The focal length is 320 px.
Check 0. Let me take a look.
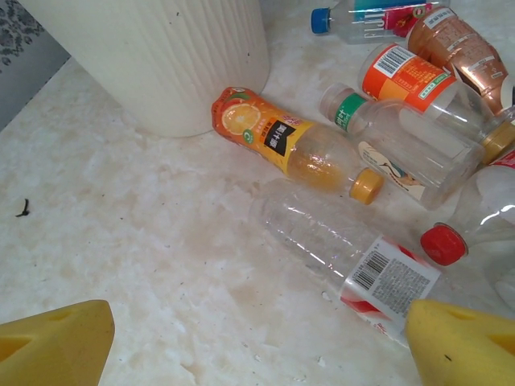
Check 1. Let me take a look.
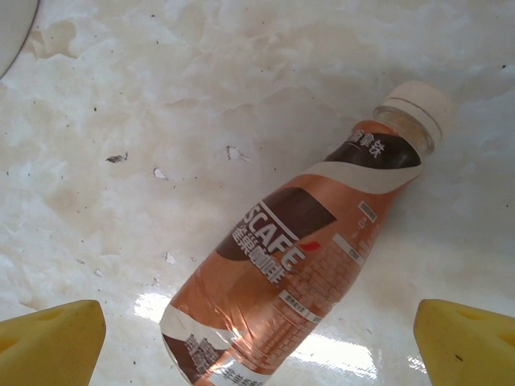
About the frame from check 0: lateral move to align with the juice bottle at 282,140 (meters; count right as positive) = 0.024
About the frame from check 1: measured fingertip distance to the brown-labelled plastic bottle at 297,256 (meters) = 0.027
